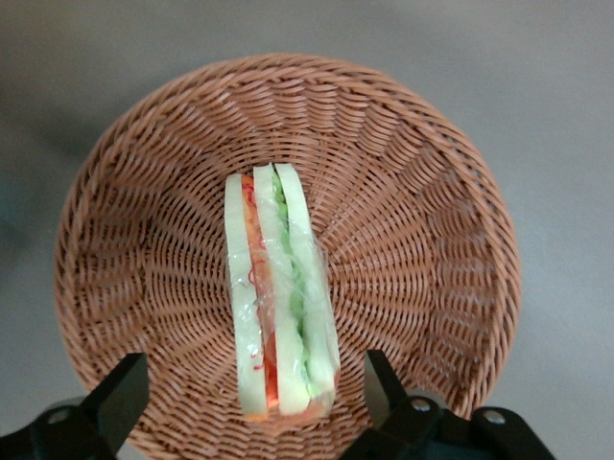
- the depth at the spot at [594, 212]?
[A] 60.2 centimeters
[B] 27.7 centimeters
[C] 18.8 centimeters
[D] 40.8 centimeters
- [B] 27.7 centimeters
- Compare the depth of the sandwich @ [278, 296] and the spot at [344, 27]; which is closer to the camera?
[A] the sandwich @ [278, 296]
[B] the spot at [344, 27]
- [A] the sandwich @ [278, 296]
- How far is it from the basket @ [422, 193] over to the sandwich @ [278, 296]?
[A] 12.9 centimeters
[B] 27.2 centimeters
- [A] 12.9 centimeters
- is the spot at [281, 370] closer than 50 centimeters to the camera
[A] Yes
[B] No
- [A] Yes
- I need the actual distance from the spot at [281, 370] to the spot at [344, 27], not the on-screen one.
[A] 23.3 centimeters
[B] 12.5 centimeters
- [A] 23.3 centimeters
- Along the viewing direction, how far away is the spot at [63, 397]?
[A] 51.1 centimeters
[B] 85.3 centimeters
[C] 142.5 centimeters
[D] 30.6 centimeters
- [D] 30.6 centimeters
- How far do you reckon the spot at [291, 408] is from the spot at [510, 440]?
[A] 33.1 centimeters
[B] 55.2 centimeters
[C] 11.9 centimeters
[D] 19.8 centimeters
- [C] 11.9 centimeters
